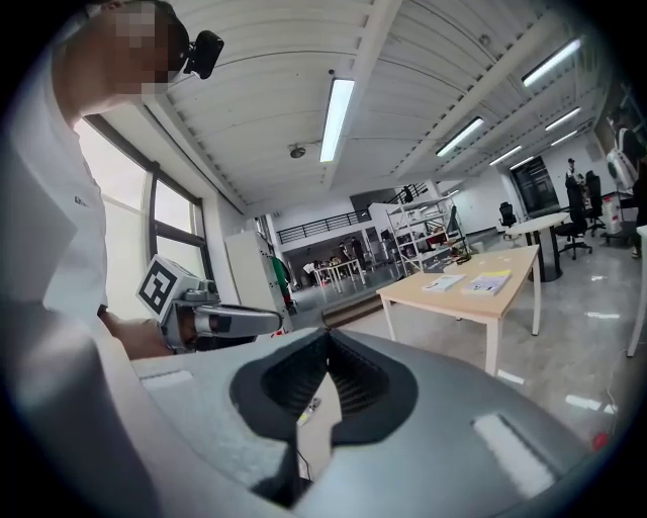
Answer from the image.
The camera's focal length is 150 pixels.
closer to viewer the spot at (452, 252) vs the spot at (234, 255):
the spot at (234, 255)
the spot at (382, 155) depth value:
9.0 ft
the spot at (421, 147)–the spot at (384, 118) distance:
4.3 ft
